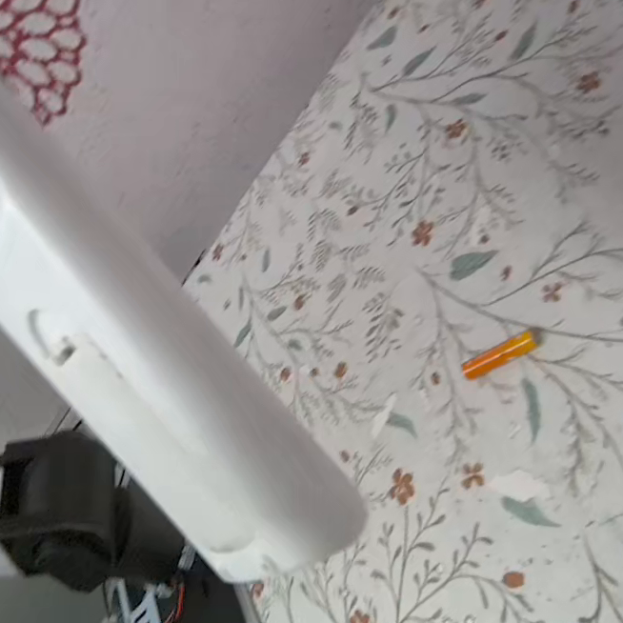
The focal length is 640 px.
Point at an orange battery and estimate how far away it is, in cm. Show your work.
Pixel: (520, 345)
Endpoints: (463, 374), (536, 337)
Size in the image = √((536 - 463)² + (374 - 337)²) = 82 px
Actual size ≈ 4.3 cm
Distance from the camera = focal length × actual size / size in the image = 640 × 4.3 / 82 = 33.6 cm
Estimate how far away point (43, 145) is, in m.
0.133
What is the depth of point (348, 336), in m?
0.459
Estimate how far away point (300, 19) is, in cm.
65.0
